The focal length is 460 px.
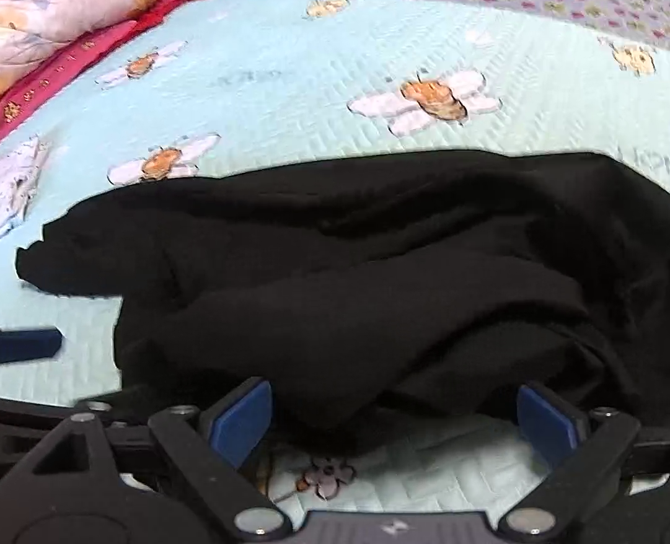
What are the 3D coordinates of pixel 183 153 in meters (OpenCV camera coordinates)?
(-0.182, -0.139, 0.517)

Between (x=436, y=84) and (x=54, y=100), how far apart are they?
28.79 inches

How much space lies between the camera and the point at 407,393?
0.21 metres

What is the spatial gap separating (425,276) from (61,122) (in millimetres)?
727

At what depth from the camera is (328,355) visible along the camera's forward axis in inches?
8.26

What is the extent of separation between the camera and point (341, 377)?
0.21 m

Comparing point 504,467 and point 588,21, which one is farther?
point 588,21

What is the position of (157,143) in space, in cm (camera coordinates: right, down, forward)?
(-23.0, -16.2, 54.7)

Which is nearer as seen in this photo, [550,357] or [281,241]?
[550,357]

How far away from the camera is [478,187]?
11.93 inches

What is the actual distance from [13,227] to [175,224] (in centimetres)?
27.3

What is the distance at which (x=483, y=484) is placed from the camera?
23.8cm

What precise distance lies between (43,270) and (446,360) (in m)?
0.41

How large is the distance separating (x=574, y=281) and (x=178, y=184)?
1.209 ft

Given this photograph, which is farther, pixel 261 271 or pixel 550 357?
pixel 261 271

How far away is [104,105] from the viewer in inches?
26.32

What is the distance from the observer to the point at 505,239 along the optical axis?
27.8cm

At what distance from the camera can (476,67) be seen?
0.56 m

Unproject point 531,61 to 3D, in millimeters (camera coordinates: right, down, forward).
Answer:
(266, -301, 562)

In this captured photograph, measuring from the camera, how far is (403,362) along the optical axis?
204 mm

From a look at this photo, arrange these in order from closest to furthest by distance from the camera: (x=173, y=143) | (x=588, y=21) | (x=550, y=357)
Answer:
1. (x=550, y=357)
2. (x=173, y=143)
3. (x=588, y=21)

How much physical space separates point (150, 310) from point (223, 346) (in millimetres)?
174

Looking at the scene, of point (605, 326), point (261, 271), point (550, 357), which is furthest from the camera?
point (261, 271)
